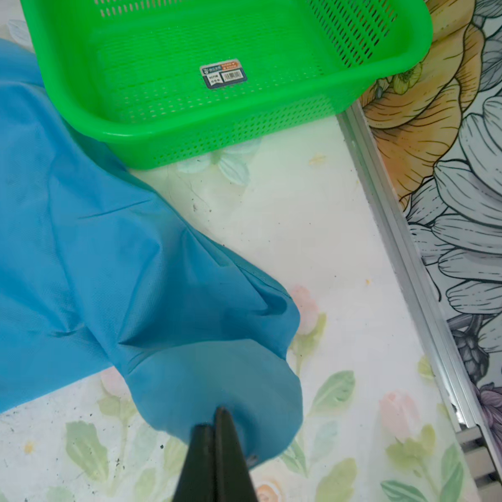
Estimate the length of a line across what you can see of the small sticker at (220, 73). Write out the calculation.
Actual span ≈ 5.3 cm
Edges: (204, 78), (243, 68)
Apparent span = sqrt((243 - 204)^2 + (78 - 68)^2) = 40 px
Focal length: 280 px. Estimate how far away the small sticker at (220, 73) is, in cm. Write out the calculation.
Distance = focal length * actual span / apparent span = 280 * 5.3 / 40 = 37.1 cm
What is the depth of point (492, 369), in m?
0.310
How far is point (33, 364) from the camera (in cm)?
24.6
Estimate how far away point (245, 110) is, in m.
0.235
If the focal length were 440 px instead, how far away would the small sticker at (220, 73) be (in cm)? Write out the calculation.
Distance = focal length * actual span / apparent span = 440 * 5.3 / 40 = 58.3 cm
